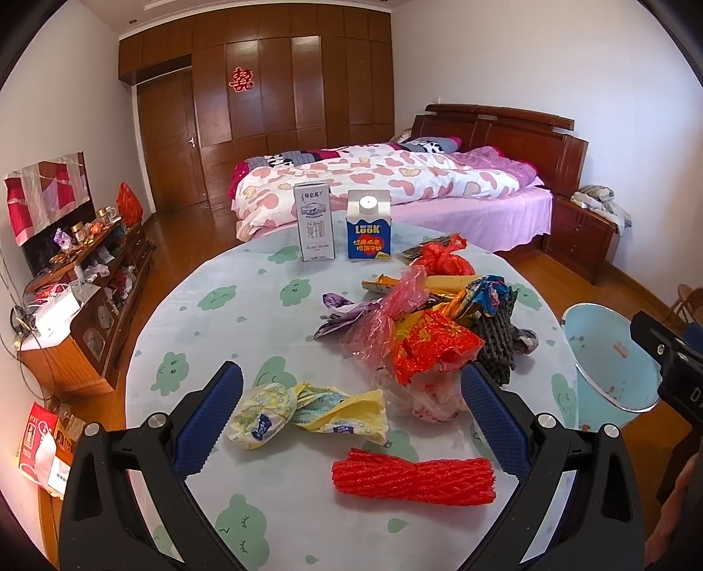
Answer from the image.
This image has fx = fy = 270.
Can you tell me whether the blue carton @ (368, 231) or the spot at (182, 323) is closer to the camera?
The spot at (182, 323)
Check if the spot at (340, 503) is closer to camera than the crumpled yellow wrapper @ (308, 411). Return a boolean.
True
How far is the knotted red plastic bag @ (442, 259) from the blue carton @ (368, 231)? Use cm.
Around 13.0 cm
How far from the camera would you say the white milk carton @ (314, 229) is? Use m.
Around 0.428 m
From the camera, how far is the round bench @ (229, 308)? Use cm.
Around 35.1 cm
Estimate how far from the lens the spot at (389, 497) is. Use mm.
Around 139 mm
